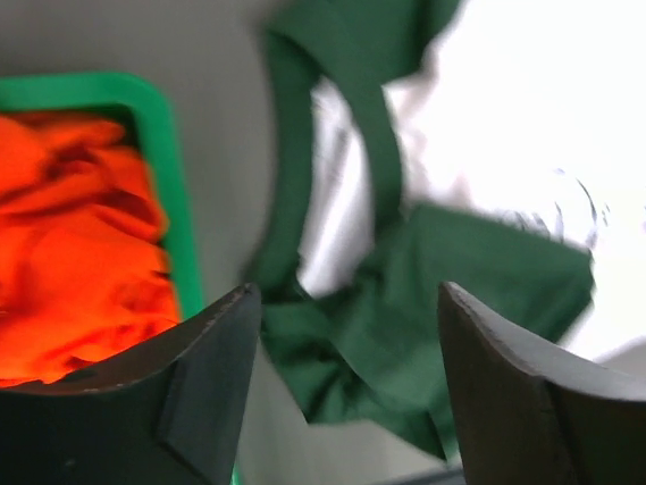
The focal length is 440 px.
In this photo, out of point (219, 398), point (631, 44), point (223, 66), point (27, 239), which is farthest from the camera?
point (631, 44)

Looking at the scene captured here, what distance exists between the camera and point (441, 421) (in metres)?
0.290

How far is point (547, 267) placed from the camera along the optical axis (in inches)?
10.97

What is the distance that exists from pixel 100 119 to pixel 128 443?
155 millimetres

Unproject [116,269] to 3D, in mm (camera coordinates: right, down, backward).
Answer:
(-76, 10, -167)

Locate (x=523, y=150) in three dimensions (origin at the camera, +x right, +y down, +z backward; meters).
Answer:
(0.128, -0.058, -0.274)

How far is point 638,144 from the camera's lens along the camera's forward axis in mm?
289

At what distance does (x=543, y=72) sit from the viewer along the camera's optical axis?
0.850 ft

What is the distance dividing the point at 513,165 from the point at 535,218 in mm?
43

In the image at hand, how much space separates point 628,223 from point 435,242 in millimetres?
169

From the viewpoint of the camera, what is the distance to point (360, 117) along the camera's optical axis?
0.785 ft

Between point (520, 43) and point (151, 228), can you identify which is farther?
point (520, 43)

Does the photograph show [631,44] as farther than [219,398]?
Yes

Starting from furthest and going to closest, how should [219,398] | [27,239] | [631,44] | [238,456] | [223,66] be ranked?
[238,456], [631,44], [223,66], [27,239], [219,398]

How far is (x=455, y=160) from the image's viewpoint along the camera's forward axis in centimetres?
26.5

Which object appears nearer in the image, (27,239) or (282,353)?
(27,239)

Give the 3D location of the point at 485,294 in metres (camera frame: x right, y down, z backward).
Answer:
(0.100, 0.032, -0.267)

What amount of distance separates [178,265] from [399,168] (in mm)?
133

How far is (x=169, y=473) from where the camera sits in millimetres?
79

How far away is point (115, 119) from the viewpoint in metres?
0.187

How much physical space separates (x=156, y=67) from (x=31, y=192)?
0.296ft

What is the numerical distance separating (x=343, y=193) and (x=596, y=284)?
206 millimetres

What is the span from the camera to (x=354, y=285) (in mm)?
258
